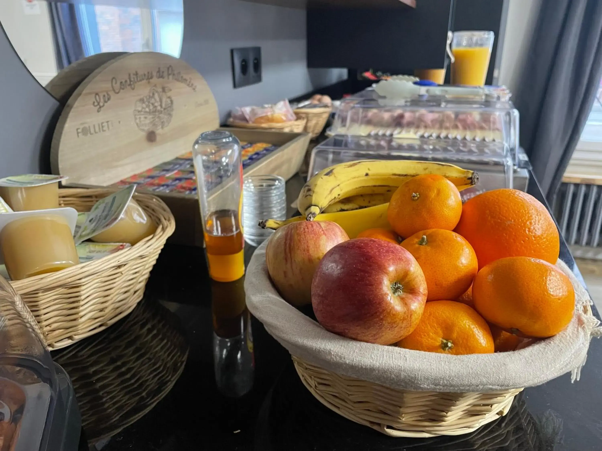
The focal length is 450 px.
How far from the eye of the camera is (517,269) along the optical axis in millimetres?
409

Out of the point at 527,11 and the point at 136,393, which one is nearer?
the point at 136,393

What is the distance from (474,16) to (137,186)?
5.24ft

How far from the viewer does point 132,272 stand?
565 mm

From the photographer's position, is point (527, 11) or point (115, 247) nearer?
point (115, 247)

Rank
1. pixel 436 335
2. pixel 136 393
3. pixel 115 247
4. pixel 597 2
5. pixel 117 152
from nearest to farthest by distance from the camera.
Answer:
pixel 436 335 < pixel 136 393 < pixel 115 247 < pixel 117 152 < pixel 597 2

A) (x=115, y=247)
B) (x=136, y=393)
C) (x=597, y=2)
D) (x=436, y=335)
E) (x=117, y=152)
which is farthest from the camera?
(x=597, y=2)

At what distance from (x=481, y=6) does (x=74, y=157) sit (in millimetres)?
1677

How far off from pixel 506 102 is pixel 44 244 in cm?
118

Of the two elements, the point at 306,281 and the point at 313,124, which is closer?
the point at 306,281

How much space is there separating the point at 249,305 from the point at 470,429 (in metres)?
0.24

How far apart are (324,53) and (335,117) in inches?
23.0

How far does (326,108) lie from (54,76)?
0.84m

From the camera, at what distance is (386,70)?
6.76 ft

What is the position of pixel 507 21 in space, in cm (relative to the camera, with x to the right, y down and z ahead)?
(100, -99, 217)

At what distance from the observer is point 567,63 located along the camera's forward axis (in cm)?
203

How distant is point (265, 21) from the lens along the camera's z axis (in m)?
1.42

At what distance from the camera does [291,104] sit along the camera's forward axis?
5.13ft

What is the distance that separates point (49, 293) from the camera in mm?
468

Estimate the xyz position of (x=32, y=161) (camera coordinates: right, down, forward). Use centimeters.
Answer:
(-45, -11, 75)

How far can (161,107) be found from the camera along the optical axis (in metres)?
1.01

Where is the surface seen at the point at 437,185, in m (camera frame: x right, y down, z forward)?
(0.16, -0.05, 0.52)

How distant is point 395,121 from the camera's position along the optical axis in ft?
3.66
